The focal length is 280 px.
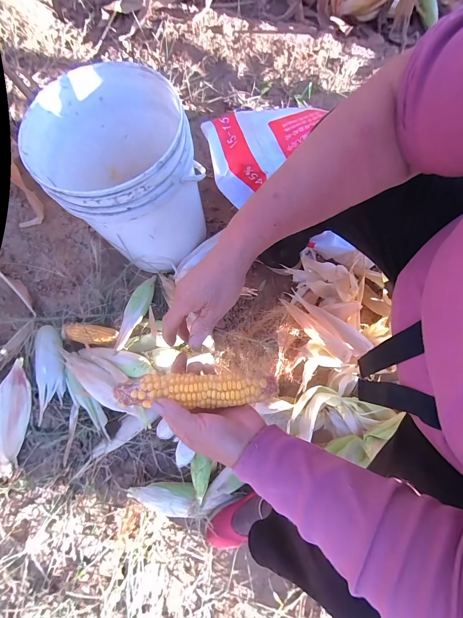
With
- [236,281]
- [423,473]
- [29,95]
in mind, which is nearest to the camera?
[236,281]

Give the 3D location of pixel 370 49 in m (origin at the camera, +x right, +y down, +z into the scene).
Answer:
(0.475, -0.887, 0.952)

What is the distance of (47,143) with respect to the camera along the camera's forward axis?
1.904ft

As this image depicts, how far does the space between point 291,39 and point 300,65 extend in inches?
4.74

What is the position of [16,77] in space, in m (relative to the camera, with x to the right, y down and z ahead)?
(-0.527, -0.566, 0.681)

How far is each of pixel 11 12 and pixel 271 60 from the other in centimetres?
92.8

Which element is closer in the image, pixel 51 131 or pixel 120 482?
pixel 51 131

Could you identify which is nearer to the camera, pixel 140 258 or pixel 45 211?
pixel 140 258

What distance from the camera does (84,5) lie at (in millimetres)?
1024

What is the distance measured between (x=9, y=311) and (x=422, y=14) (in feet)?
5.709

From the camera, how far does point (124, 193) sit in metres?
0.478

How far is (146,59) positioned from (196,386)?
119.5 centimetres

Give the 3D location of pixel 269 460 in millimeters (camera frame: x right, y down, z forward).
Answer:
(38, 150, 276)

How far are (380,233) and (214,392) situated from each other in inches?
12.75

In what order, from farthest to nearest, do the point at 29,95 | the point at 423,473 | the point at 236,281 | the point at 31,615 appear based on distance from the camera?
1. the point at 29,95
2. the point at 31,615
3. the point at 423,473
4. the point at 236,281

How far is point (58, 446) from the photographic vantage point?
702 millimetres

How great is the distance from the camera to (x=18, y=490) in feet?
2.219

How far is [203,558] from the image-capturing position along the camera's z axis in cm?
68.2

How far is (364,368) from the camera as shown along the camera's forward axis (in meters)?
0.447

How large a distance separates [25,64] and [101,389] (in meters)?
1.150

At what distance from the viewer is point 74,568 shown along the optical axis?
0.650 m

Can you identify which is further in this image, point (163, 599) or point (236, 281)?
point (163, 599)

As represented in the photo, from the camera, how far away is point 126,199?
0.491m
